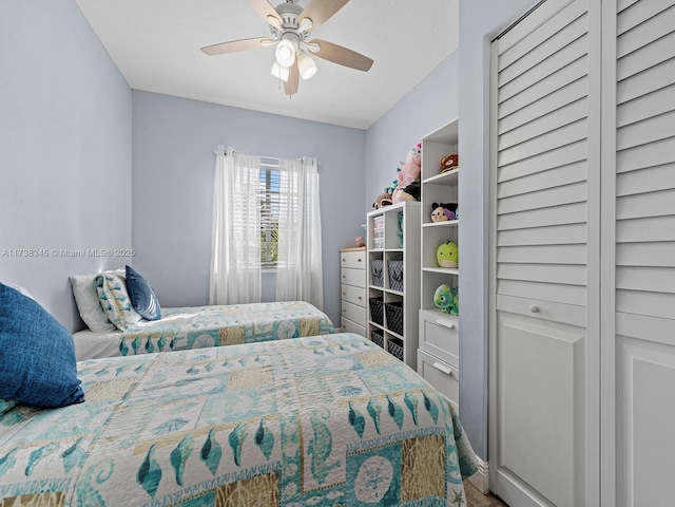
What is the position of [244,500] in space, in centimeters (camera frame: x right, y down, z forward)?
(-25, 65, 80)

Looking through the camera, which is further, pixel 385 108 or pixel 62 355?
pixel 385 108

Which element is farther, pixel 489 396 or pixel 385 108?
pixel 385 108

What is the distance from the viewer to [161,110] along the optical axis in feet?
10.3

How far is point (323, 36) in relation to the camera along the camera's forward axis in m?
2.29

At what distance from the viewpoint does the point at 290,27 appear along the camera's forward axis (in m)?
1.87

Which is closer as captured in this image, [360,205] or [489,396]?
[489,396]

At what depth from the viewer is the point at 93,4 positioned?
6.59 feet

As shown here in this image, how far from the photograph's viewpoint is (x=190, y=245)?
10.7 feet

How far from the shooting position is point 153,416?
932 millimetres

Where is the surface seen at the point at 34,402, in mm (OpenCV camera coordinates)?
(-953, 469, 945)

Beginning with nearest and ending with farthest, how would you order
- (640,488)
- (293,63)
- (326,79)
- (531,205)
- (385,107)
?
1. (640,488)
2. (531,205)
3. (293,63)
4. (326,79)
5. (385,107)

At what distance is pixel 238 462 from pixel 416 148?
8.06ft

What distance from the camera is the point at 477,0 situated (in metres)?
1.49

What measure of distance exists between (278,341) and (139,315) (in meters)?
1.22

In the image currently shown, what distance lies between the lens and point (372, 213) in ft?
9.82

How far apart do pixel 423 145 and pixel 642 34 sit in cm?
139

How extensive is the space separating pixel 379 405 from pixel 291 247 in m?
2.78

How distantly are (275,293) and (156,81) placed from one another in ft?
8.06

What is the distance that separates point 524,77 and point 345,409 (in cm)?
153

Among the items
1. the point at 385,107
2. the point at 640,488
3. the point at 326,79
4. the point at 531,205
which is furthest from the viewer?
the point at 385,107

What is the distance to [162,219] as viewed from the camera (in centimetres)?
316

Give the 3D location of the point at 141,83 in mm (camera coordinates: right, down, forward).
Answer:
(-1926, -1667, 2961)
